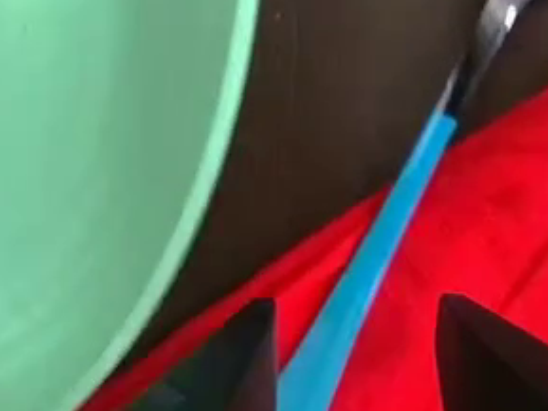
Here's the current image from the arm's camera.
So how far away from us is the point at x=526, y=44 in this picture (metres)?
0.124 metres

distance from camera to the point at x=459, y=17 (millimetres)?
127 millimetres

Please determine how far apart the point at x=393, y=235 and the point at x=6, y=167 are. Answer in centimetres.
9.1 centimetres

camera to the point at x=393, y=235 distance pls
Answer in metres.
0.126 metres

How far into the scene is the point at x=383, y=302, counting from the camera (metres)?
0.131 metres

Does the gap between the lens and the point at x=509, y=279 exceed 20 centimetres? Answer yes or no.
no

